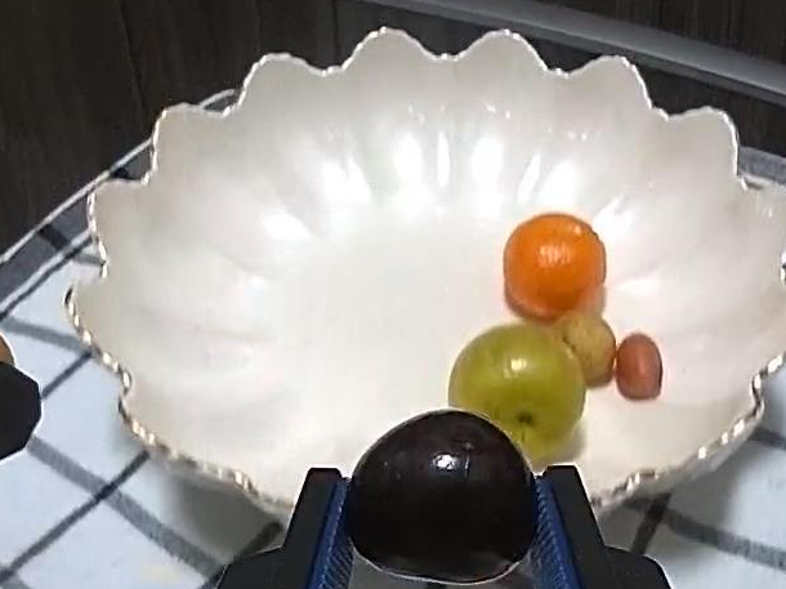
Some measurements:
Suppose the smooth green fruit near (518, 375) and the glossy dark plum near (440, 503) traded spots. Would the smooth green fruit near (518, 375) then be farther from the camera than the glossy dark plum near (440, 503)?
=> no
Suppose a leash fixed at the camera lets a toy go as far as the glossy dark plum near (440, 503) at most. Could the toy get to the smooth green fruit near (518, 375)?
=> no
